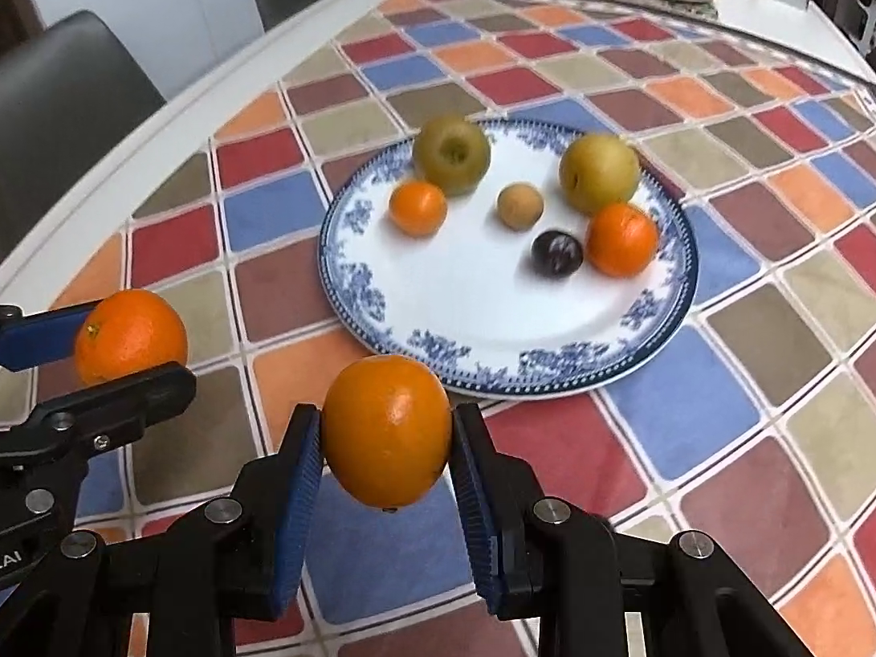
Splitting the picture with one vertical line so the smaller smooth orange fruit at pixel 416,205 and the dark fruit at pixel 554,251 land on different sides, which side gets the smaller smooth orange fruit at pixel 416,205: right or left?
=> Left.
If some code reports x(the dark fruit at pixel 554,251) > x(the smaller smooth orange fruit at pixel 416,205) for this photo, which way across the image, right or left, does its x-axis run?
=> Right.
